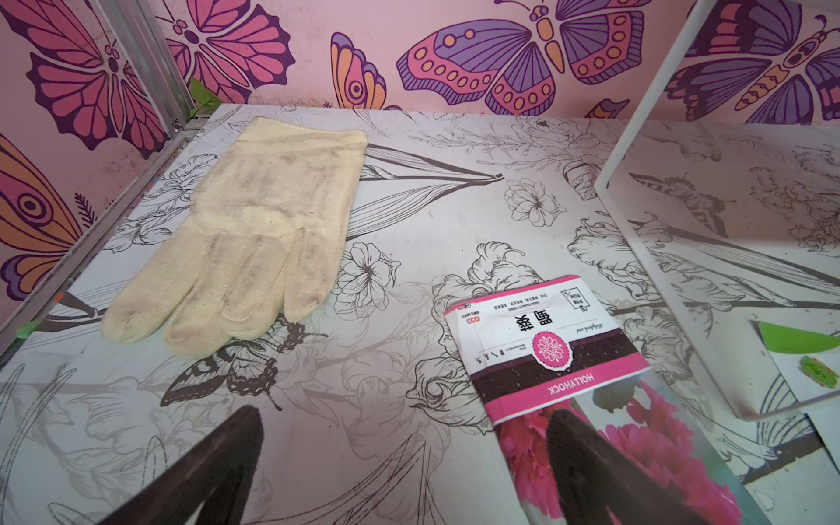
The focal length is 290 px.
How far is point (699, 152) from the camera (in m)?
0.348
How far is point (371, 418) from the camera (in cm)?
16.1
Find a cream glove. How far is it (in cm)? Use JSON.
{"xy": [252, 254], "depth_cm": 21.3}
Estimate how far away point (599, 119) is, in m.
0.391
